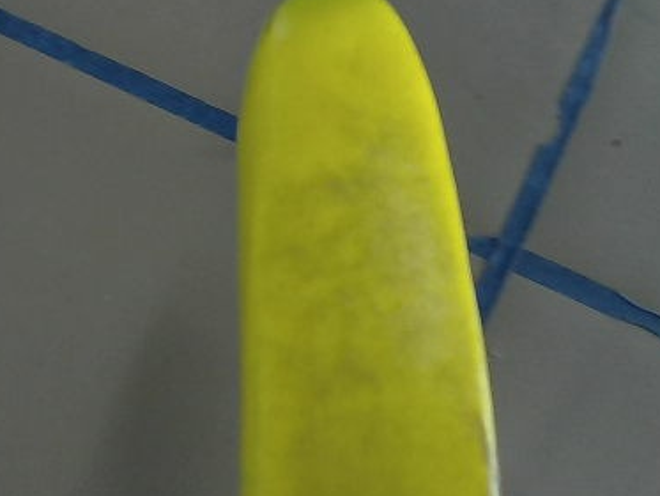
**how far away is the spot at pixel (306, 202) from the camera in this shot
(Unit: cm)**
The camera is 16 cm from the spot at pixel (306, 202).

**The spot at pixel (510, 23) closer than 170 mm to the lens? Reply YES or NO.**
NO

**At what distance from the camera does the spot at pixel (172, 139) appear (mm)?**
It's 336 mm away.

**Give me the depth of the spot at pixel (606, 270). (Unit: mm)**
Its depth is about 321 mm.

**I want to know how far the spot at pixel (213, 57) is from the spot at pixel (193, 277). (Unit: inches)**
Looks like 4 in.

